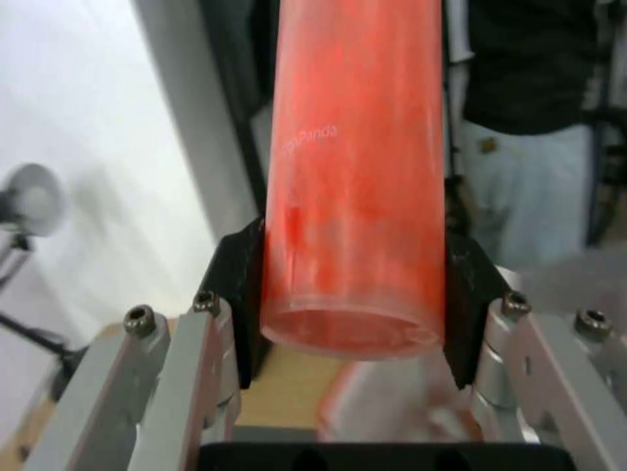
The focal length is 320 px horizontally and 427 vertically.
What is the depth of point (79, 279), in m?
0.953
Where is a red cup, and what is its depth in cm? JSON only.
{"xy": [355, 183], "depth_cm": 9.1}
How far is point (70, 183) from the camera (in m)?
0.822
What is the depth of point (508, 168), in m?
0.907
